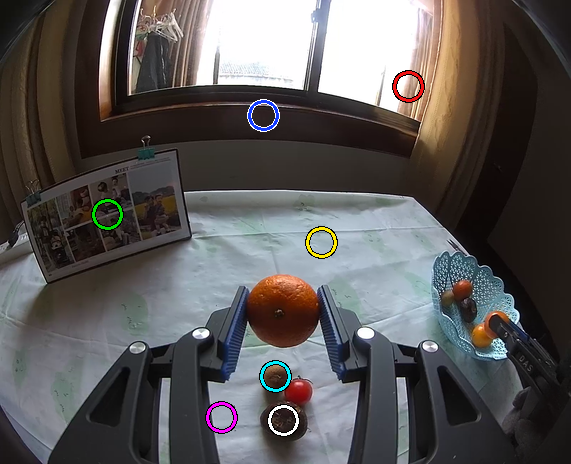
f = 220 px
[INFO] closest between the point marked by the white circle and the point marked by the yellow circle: The point marked by the white circle.
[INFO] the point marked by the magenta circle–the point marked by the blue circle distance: 703 mm.
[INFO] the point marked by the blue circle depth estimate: 599 mm.
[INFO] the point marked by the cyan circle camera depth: 174 mm.
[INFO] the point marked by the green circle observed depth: 246 mm.
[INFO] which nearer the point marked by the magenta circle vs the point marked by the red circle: The point marked by the magenta circle.
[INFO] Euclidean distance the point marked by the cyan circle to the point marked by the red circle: 1133 mm.
